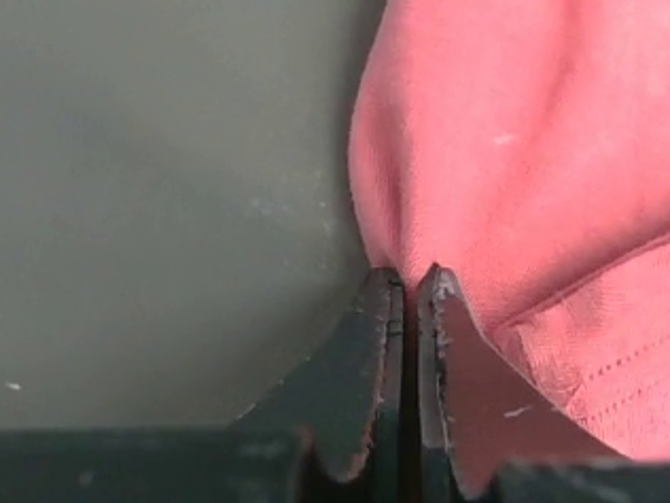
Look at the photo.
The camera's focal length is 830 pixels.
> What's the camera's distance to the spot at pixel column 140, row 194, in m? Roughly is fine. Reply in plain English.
The distance from the camera to the spot at pixel column 140, row 194 is 0.14 meters.
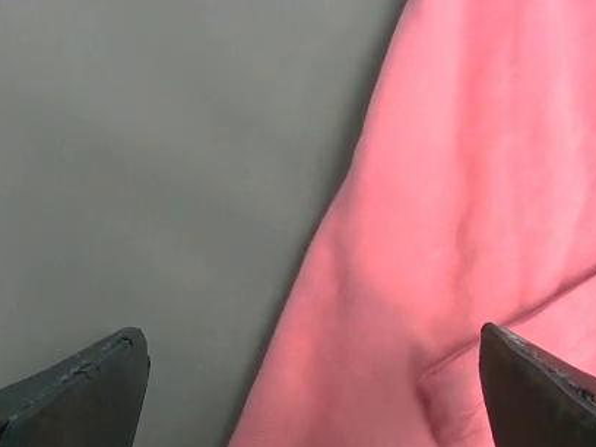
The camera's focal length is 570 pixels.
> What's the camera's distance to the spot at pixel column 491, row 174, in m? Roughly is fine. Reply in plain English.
The distance from the camera to the spot at pixel column 491, row 174 is 0.18 meters.
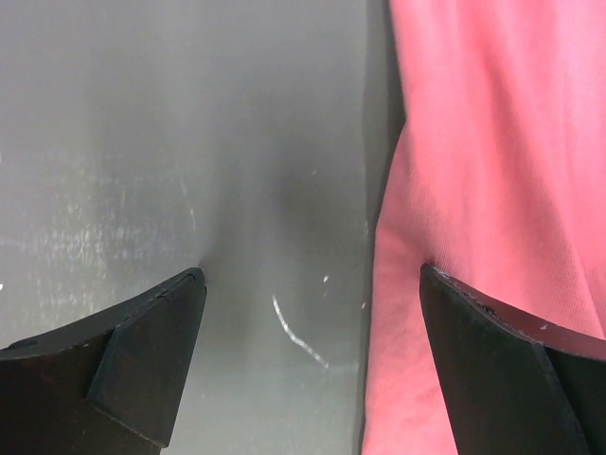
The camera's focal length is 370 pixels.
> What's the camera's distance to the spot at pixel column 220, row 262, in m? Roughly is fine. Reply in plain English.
The distance from the camera to the spot at pixel column 220, row 262 is 0.15 meters.
